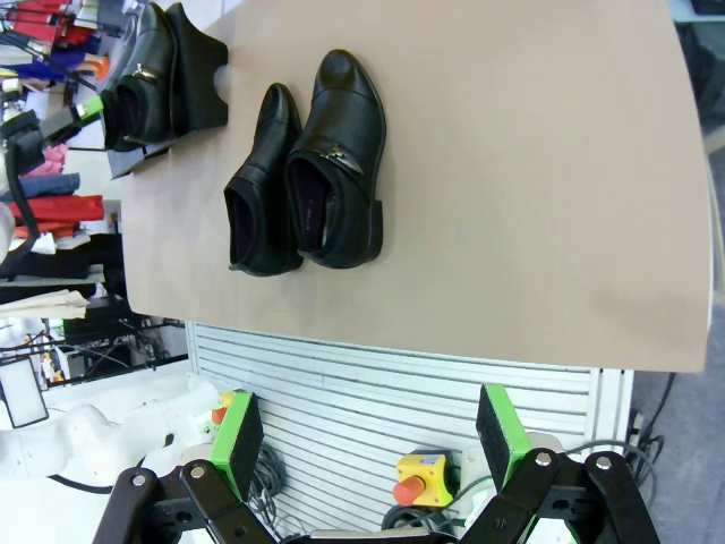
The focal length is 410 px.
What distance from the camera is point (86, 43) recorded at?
337.5cm

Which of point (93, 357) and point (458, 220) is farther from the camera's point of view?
point (93, 357)

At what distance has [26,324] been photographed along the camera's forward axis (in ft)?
7.58

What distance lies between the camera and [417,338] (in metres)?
0.47

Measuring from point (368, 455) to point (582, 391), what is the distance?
0.41m

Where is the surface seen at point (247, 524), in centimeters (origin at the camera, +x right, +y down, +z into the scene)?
(-2.5, 5.4, 7.7)

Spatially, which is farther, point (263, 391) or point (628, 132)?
point (263, 391)

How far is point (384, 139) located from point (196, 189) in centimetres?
43.1

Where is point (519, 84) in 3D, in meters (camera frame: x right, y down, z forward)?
(0.158, -0.196, 0.361)

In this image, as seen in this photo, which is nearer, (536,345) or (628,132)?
(628,132)

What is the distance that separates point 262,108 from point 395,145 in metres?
0.23

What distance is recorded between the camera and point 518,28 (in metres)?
0.35

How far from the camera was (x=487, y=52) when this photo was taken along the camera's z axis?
37.4 centimetres

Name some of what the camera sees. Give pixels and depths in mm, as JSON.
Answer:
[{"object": "red button", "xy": [419, 482], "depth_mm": 562}, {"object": "white slatted panel", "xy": [397, 387], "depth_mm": 659}]

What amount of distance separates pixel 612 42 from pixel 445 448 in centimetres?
59.7

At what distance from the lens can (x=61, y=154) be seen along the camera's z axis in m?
1.66

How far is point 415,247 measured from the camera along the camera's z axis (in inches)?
18.05

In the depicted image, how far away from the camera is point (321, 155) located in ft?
1.35
